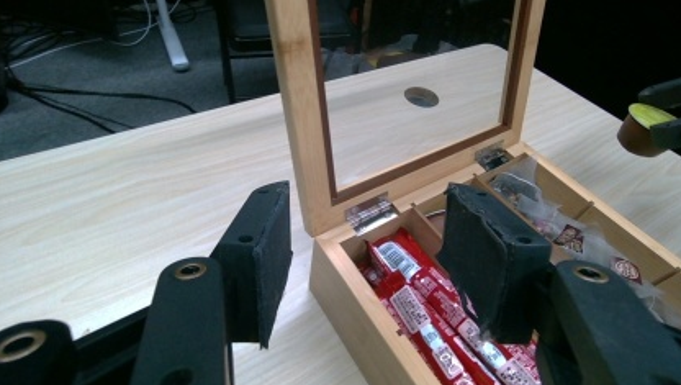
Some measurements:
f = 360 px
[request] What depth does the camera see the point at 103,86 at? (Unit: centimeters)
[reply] 143.4 cm
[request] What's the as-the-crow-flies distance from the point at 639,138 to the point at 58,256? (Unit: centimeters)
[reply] 50.4 cm
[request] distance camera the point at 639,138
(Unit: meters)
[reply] 0.313 m
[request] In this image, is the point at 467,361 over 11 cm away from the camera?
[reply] yes
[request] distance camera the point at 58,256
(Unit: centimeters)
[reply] 28.5 cm
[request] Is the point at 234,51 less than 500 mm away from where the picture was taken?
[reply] no
